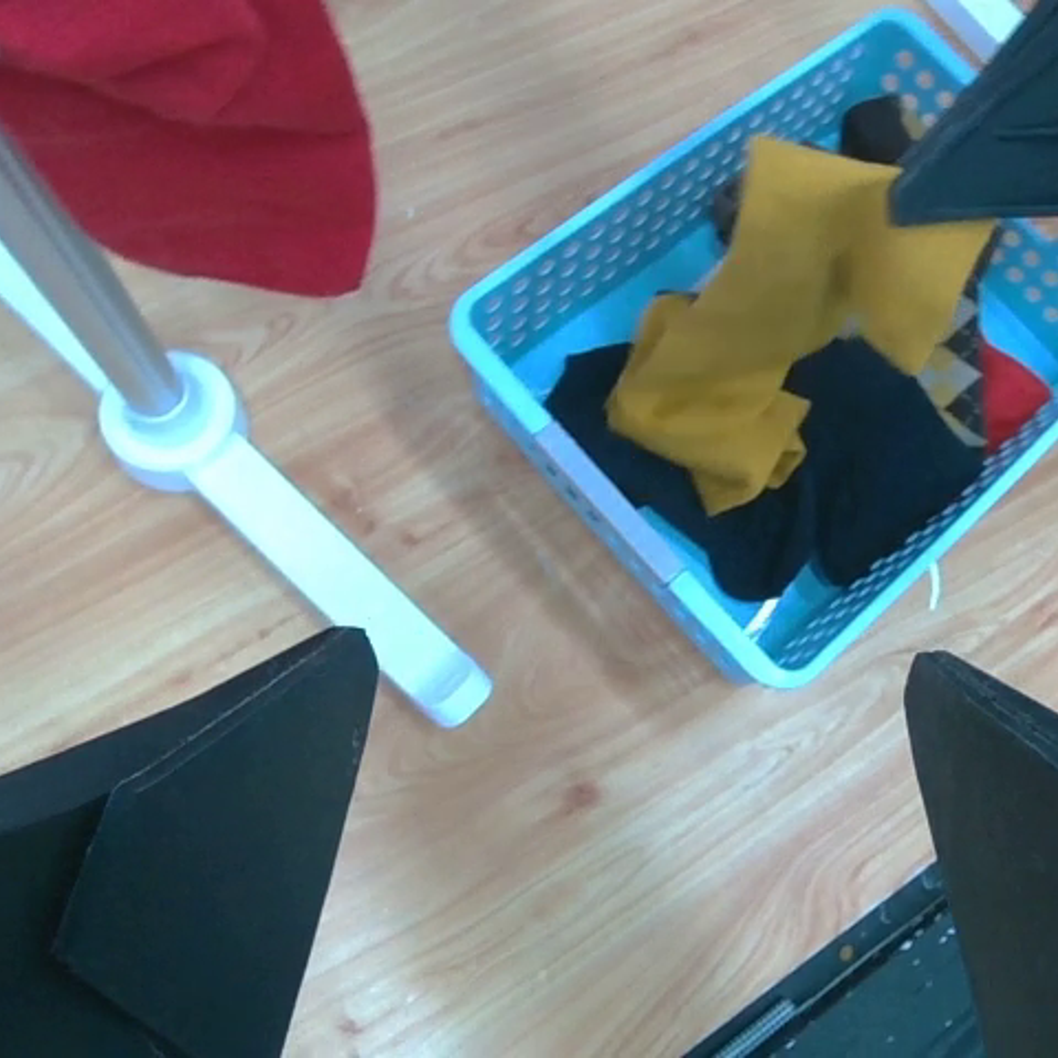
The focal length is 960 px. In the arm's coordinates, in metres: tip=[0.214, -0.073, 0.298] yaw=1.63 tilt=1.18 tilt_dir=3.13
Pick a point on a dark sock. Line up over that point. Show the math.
Dark sock: at (873, 463)
Where the gripper would land: (536, 770)
Gap right in the image ≈ 0.140 m
Gap up in the image ≈ 0.132 m
Image right, in the arm's axes = (cos(yaw), sin(yaw)) = (cos(1.63), sin(1.63)) = (-0.059, 0.998)
Image up, in the arm's axes = (-sin(yaw), cos(yaw)) = (-0.998, -0.059)
Move = gap right × image right + gap up × image up = 0.140 × (-0.059, 0.998) + 0.132 × (-0.998, -0.059) = (-0.140, 0.132) m
Target = tip + move = (0.214, -0.073) + (-0.140, 0.132) = (0.074, 0.059) m
Distance to move = √((-0.140)² + 0.132²) = 0.192 m
Already lined up (within 0.02 m)? 0.192 ≥ 0.02, so no
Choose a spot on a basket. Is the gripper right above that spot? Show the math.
Basket: at (686, 578)
Where the gripper would land: (536, 770)
Gap right in the image ≈ 0.050 m
Gap up in the image ≈ 0.068 m
Image right, in the arm's axes = (cos(yaw), sin(yaw)) = (cos(1.63), sin(1.63)) = (-0.059, 0.998)
Image up, in the arm's axes = (-sin(yaw), cos(yaw)) = (-0.998, -0.059)
Move = gap right × image right + gap up × image up = 0.050 × (-0.059, 0.998) + 0.068 × (-0.998, -0.059) = (-0.071, 0.046) m
Target = tip + move = (0.214, -0.073) + (-0.071, 0.046) = (0.143, -0.027) m
Distance to move = √((-0.071)² + 0.046²) = 0.085 m
Lined up (within 0.02 m)? 0.085 ≥ 0.02, so no
